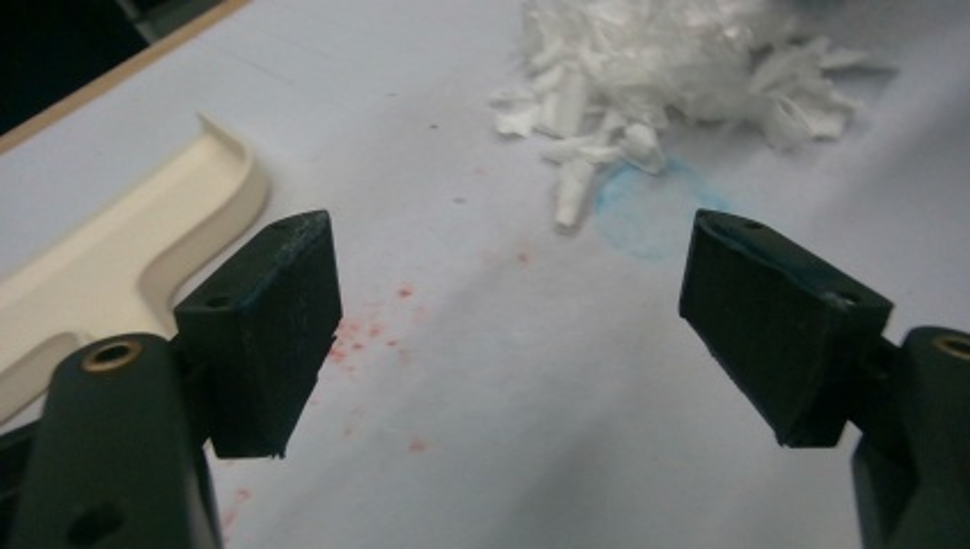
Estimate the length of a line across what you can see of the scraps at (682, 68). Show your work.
Real size ≈ 14.5 cm
Edge pixels: (496, 131), (800, 29)
Size in the image = √((800 - 496)² + (131 - 29)²) = 321 px
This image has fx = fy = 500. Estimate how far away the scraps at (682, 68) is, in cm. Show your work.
Depth = focal length · real size / size in the image = 500 · 14.5 / 321 = 22.6 cm
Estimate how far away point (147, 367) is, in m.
0.070
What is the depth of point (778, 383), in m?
0.065
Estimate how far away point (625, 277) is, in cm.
16.9
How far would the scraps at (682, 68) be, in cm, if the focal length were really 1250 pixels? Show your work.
Depth = focal length · real size / size in the image = 1250 · 14.5 / 321 = 56.5 cm
